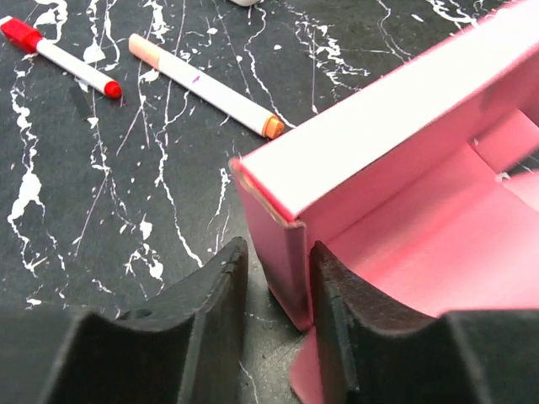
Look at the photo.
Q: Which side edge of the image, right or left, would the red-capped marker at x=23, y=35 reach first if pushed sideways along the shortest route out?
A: Left.
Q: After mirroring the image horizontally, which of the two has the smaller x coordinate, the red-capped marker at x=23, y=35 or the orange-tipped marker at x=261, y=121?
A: The orange-tipped marker.
